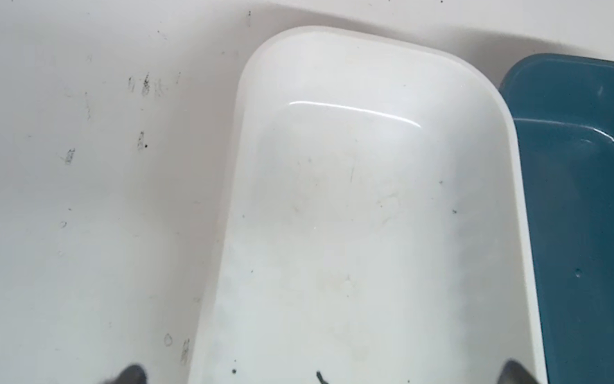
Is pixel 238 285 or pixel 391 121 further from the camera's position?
pixel 391 121

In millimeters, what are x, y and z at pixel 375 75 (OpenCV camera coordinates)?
(45, -72, 297)

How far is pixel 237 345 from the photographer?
0.27m

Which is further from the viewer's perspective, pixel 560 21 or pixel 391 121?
pixel 560 21

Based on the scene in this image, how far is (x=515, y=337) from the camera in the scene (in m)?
0.24

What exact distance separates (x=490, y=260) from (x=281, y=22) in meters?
0.21

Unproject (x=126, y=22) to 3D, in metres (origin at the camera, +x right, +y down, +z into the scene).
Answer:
(-0.124, -0.110, 0.314)

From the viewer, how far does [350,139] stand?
1.042 feet

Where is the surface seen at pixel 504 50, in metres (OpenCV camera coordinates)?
(0.168, -0.114, 0.381)

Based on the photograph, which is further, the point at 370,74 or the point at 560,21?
the point at 560,21

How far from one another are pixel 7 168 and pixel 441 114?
26.5 centimetres

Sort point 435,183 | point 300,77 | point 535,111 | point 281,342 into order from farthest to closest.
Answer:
1. point 535,111
2. point 435,183
3. point 300,77
4. point 281,342

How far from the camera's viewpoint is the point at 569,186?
1.133 feet

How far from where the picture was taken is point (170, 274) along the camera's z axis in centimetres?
27.4

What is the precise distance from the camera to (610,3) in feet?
1.41

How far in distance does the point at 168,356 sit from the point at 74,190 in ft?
0.34

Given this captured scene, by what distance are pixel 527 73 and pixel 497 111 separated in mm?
54

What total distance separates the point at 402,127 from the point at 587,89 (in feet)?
0.44

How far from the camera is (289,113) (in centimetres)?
31.2

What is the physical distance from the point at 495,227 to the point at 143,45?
250mm

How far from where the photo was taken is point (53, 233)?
267 millimetres

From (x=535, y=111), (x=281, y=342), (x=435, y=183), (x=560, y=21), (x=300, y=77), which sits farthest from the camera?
(x=560, y=21)

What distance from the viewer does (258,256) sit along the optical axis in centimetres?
28.4
